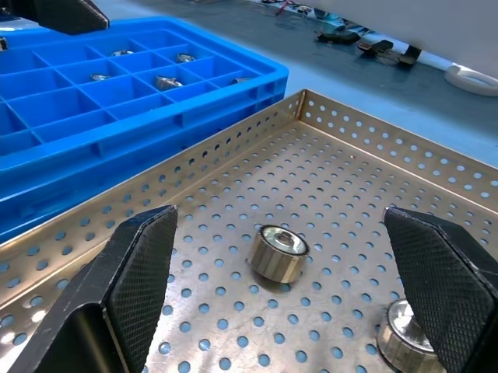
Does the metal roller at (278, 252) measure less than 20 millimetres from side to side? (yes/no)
No.
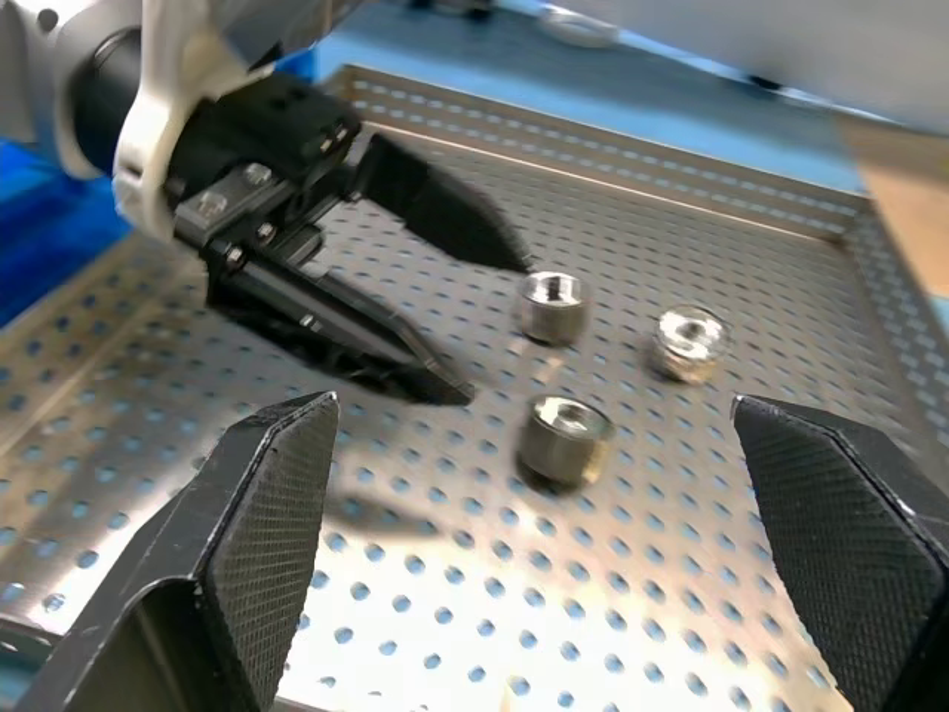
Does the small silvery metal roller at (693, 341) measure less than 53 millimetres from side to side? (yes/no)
Yes.
